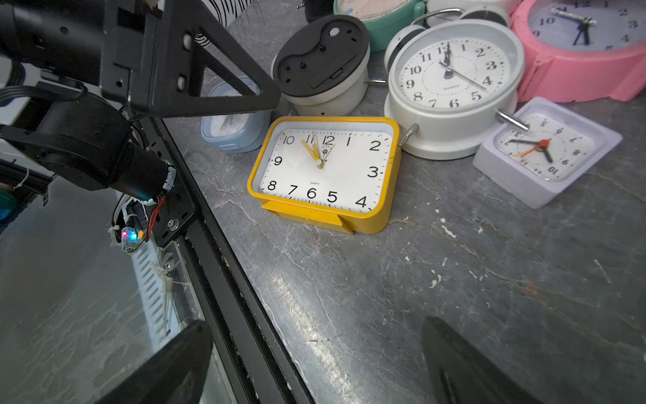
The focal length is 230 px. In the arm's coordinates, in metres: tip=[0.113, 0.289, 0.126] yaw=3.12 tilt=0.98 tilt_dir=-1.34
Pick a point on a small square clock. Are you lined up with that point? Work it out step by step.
Small square clock: pixel (537, 160)
Going straight down, the gripper lands at: (365, 327)
Offset right in the picture: about 0.143 m
Offset up in the picture: about 0.105 m
Picture right, in the arm's axes = (cos(yaw), sin(yaw)) = (cos(3.12), sin(3.12)) = (-1.000, 0.022)
Picture up, in the arm's axes = (-sin(yaw), cos(yaw)) = (-0.022, -1.000)
Move = offset right * picture right + offset up * picture up = 0.143 * (-1.000, 0.022) + 0.105 * (-0.022, -1.000) = (-0.145, -0.102) m
Target = tip + move = (0.113, 0.289) + (-0.145, -0.102) = (-0.032, 0.187) m
Length of the move = sqrt((-0.145)^2 + (-0.102)^2) = 0.177 m
Lined up (within 0.02 m)? 0.177 >= 0.02, so no
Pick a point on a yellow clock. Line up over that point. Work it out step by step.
Yellow clock: pixel (326, 169)
Going straight down, the gripper lands at: (365, 327)
Offset right in the picture: about -0.021 m
Offset up in the picture: about 0.134 m
Picture right, in the arm's axes = (cos(yaw), sin(yaw)) = (cos(3.12), sin(3.12)) = (-1.000, 0.022)
Picture up, in the arm's axes = (-sin(yaw), cos(yaw)) = (-0.022, -1.000)
Move = offset right * picture right + offset up * picture up = -0.021 * (-1.000, 0.022) + 0.134 * (-0.022, -1.000) = (0.018, -0.134) m
Target = tip + move = (0.113, 0.289) + (0.018, -0.134) = (0.131, 0.155) m
Length of the move = sqrt(0.018^2 + (-0.134)^2) = 0.135 m
Lined up before the move (within 0.02 m)? 0.135 >= 0.02, so no
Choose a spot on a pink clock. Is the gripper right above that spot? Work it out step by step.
Pink clock: pixel (584, 39)
Going straight down, the gripper lands at: (365, 327)
Offset right in the picture: about 0.207 m
Offset up in the picture: about 0.201 m
Picture right, in the arm's axes = (cos(yaw), sin(yaw)) = (cos(3.12), sin(3.12)) = (-1.000, 0.022)
Picture up, in the arm's axes = (-sin(yaw), cos(yaw)) = (-0.022, -1.000)
Move = offset right * picture right + offset up * picture up = 0.207 * (-1.000, 0.022) + 0.201 * (-0.022, -1.000) = (-0.211, -0.196) m
Target = tip + move = (0.113, 0.289) + (-0.211, -0.196) = (-0.098, 0.093) m
Length of the move = sqrt((-0.211)^2 + (-0.196)^2) = 0.288 m
Lined up (within 0.02 m)? 0.288 >= 0.02, so no
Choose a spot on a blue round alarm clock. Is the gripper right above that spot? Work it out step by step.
Blue round alarm clock: pixel (234, 133)
Going straight down, the gripper lands at: (365, 327)
Offset right in the picture: about -0.138 m
Offset up in the picture: about 0.202 m
Picture right, in the arm's axes = (cos(yaw), sin(yaw)) = (cos(3.12), sin(3.12)) = (-1.000, 0.022)
Picture up, in the arm's axes = (-sin(yaw), cos(yaw)) = (-0.022, -1.000)
Move = offset right * picture right + offset up * picture up = -0.138 * (-1.000, 0.022) + 0.202 * (-0.022, -1.000) = (0.134, -0.205) m
Target = tip + move = (0.113, 0.289) + (0.134, -0.205) = (0.247, 0.084) m
Length of the move = sqrt(0.134^2 + (-0.205)^2) = 0.245 m
Lined up (within 0.02 m)? 0.245 >= 0.02, so no
